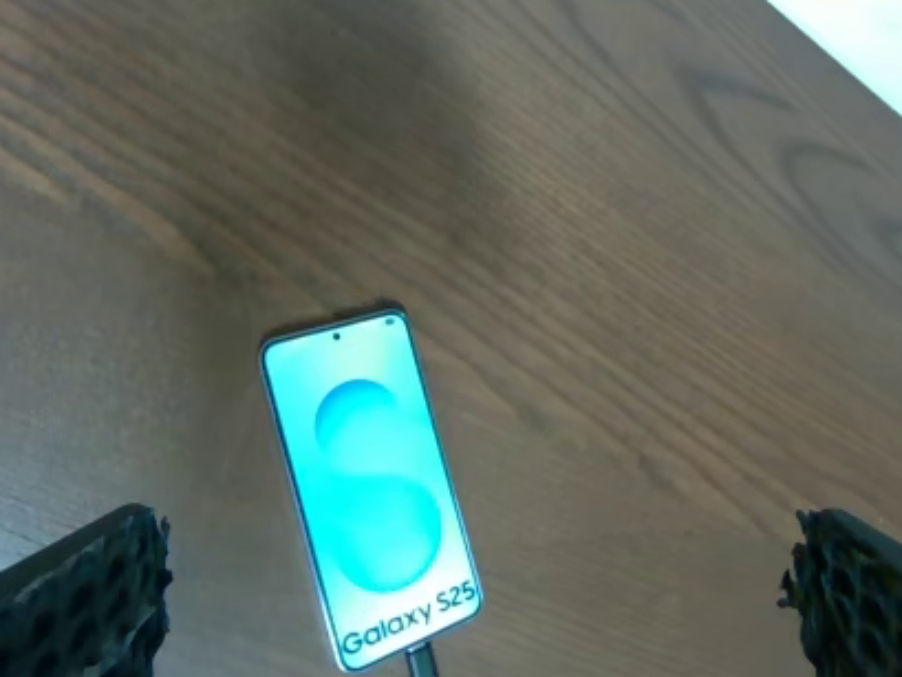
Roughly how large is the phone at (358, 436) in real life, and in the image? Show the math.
Physical span ≈ 14.6 cm
Edge pixels: (328, 323), (414, 645)
Span in pixels = √((414 - 328)² + (645 - 323)²) = 333 px
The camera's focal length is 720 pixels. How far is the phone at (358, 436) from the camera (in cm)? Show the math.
Distance from the camera = focal length · physical span / span in pixels = 720 · 14.6 / 333 = 31.6 cm
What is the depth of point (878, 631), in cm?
8.7
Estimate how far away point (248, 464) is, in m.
0.30
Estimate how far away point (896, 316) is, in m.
0.52
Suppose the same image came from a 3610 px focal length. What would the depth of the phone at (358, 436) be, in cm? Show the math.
Distance from the camera = focal length · physical span / span in pixels = 3610 · 14.6 / 333 = 158.3 cm
